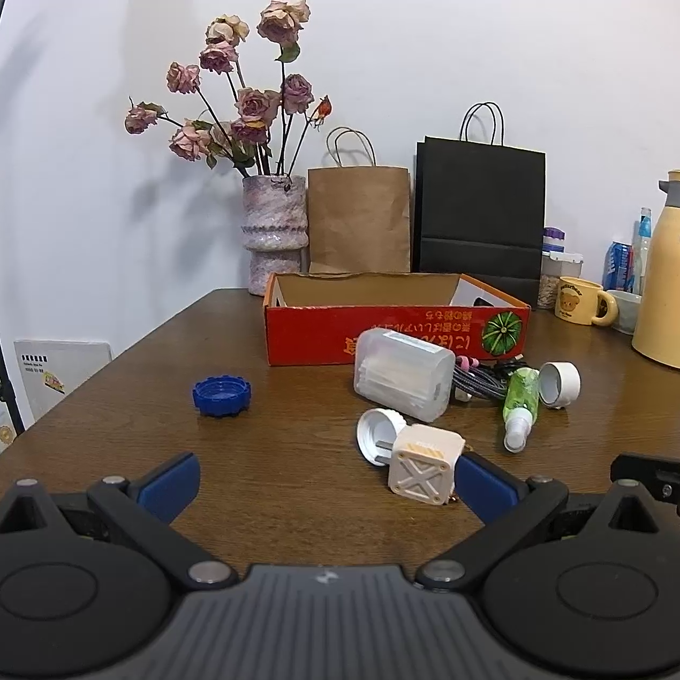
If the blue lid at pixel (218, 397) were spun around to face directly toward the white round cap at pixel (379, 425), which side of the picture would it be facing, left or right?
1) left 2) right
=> 2
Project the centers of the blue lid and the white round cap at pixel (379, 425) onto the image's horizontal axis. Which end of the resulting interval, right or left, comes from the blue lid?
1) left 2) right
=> 1
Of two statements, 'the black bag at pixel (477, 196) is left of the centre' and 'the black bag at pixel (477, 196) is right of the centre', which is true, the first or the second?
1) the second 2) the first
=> 1
